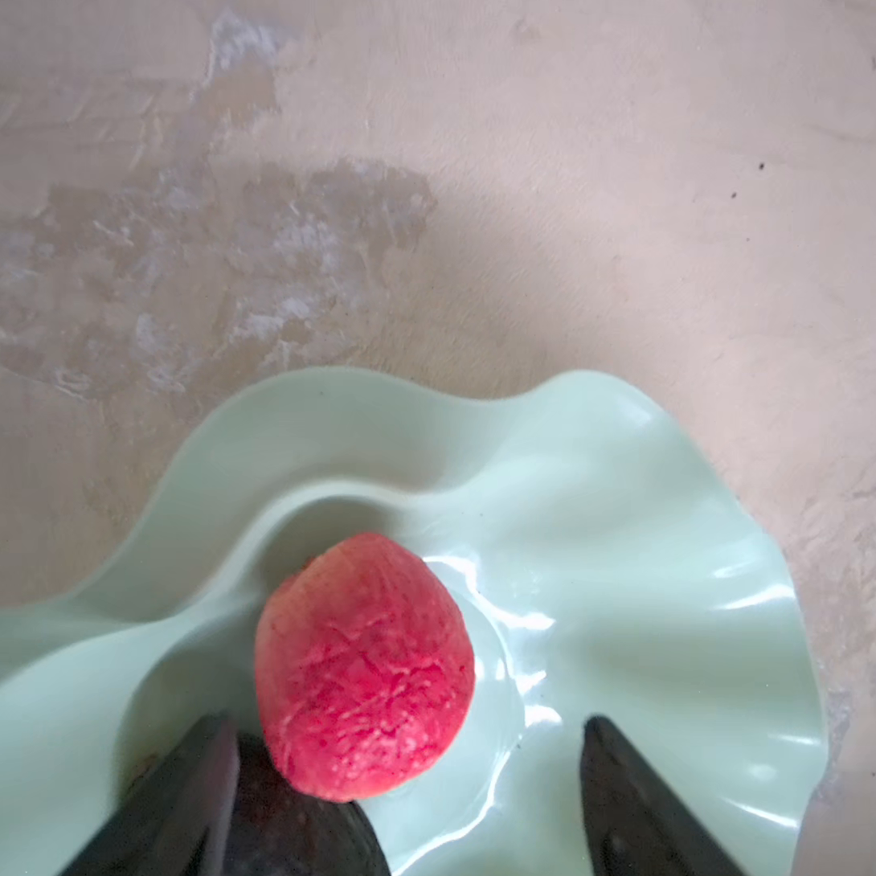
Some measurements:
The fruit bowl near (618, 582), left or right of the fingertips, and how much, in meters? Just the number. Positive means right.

0.065

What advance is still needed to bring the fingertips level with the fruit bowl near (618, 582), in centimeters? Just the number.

6.5

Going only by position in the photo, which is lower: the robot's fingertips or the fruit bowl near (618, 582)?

the robot's fingertips

